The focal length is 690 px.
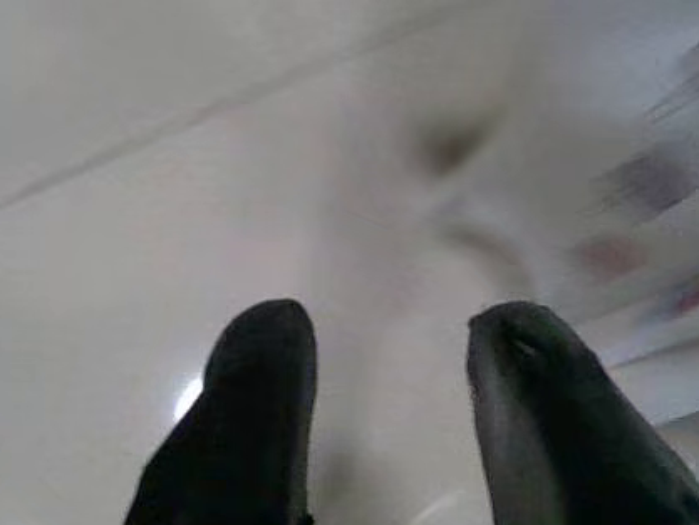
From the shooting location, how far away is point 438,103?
832 millimetres

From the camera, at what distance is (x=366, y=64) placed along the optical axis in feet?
2.73

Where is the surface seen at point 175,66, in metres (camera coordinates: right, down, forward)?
(-0.202, -0.228, 0.801)

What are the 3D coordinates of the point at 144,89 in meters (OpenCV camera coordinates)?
(-0.233, -0.198, 0.788)

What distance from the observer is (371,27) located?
2.786ft

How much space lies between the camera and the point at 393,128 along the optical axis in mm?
812

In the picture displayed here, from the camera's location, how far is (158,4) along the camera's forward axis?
32.52 inches

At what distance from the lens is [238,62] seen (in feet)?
2.66

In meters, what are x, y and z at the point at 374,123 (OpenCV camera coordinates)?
(0.031, -0.163, 0.810)

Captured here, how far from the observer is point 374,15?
855 mm

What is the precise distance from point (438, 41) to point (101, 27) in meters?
0.41

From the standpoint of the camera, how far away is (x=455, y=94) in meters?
0.84

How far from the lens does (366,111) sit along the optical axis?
0.81 m
